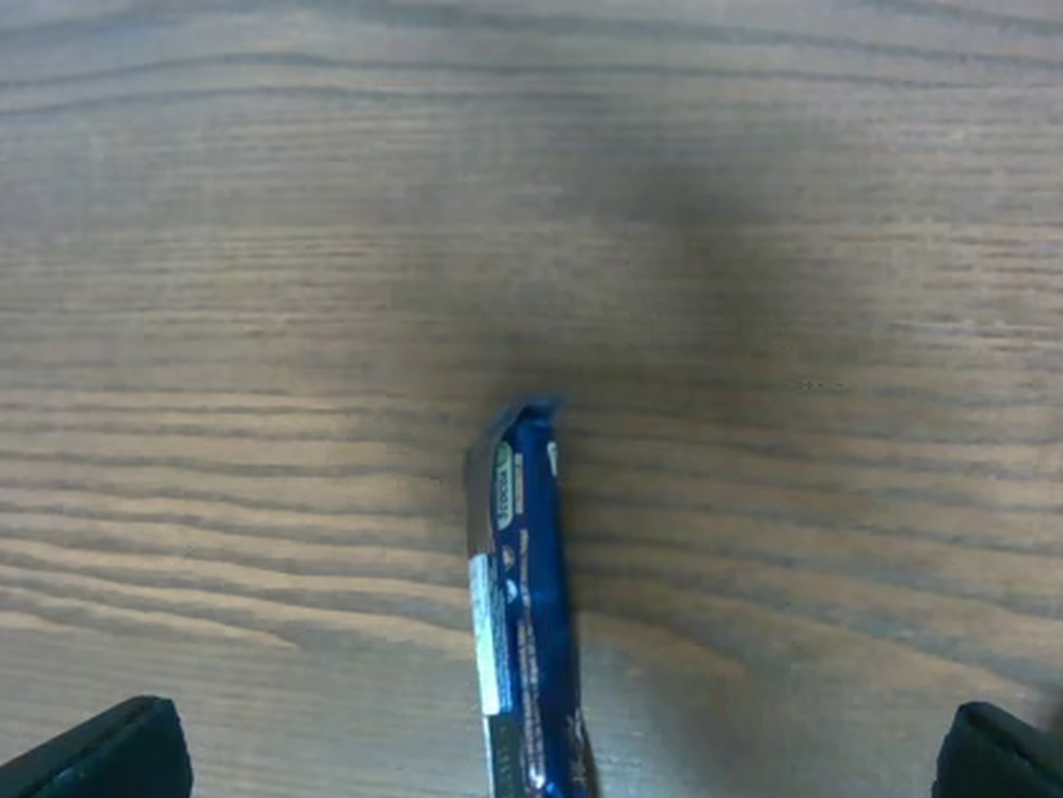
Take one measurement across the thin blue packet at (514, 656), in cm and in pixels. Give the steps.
Actual size: about 2.7 cm
Edge pixels: (479, 660), (575, 651)
Apparent size = sqrt((575 - 479)^2 + (660 - 651)^2) = 96 px
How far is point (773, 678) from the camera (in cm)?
23.0
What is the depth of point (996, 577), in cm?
22.8
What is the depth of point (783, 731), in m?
0.23
